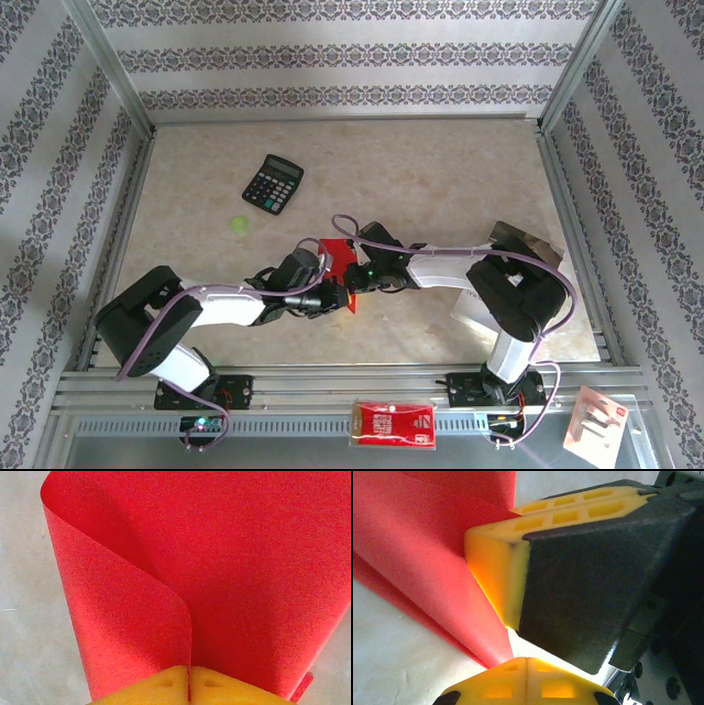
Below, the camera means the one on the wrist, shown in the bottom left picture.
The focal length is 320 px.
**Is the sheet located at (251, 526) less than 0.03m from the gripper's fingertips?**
no

